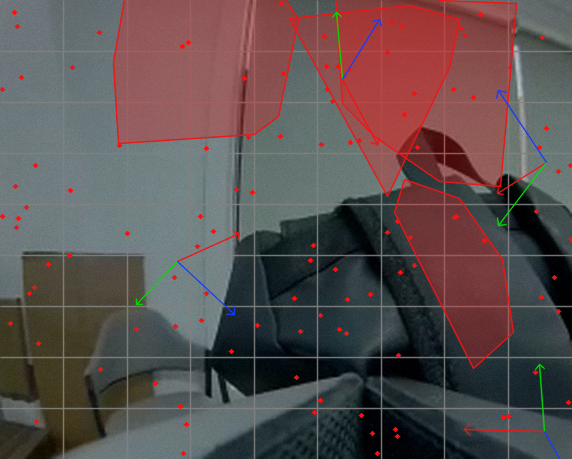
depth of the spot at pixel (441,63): 1.59 meters
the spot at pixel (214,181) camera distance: 1.41 meters
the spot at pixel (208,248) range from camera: 1.40 meters
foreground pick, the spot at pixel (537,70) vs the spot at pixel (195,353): The spot at pixel (195,353)
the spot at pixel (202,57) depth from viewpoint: 1.47 meters
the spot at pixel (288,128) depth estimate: 1.64 meters
